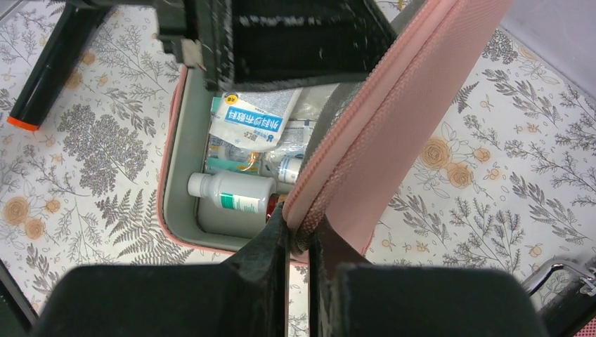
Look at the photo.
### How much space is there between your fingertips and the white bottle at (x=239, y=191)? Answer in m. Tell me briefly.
Approximately 0.205 metres.

